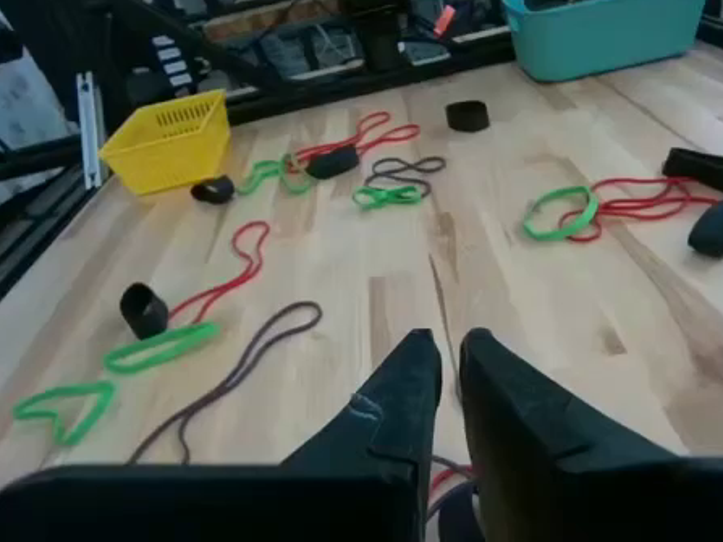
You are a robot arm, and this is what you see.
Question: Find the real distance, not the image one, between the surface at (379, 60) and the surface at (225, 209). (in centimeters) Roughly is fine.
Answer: They're about 31 cm apart.

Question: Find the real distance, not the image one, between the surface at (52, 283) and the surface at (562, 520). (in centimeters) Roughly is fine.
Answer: They're about 51 cm apart.

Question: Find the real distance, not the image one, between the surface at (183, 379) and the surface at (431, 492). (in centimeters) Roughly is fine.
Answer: They're about 17 cm apart.

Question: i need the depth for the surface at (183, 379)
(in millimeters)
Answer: 327 mm.

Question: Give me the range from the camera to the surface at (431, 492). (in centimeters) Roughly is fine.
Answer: The camera is 22 cm from the surface at (431, 492).

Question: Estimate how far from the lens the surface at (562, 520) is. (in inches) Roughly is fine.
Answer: 2 in or so.

